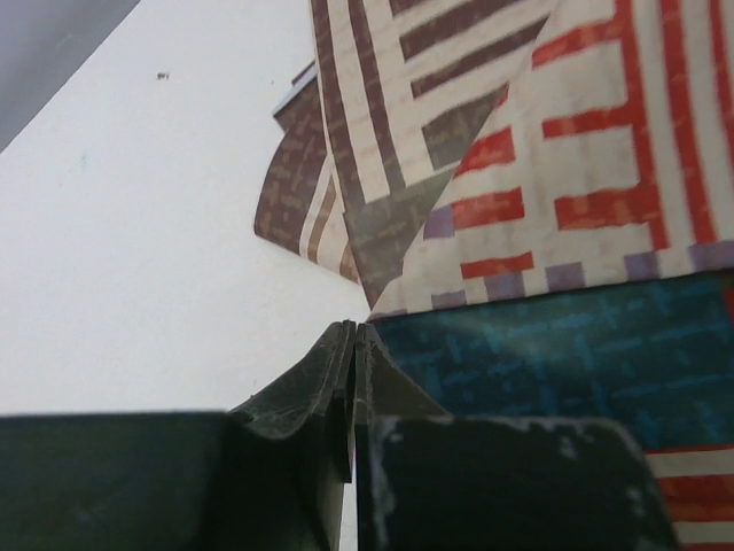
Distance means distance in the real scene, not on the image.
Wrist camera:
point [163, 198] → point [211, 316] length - 8.2 cm
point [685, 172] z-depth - 11.9 cm
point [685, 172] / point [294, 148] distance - 14.1 cm
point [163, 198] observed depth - 25.8 cm
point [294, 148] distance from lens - 19.3 cm
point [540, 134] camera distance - 12.9 cm
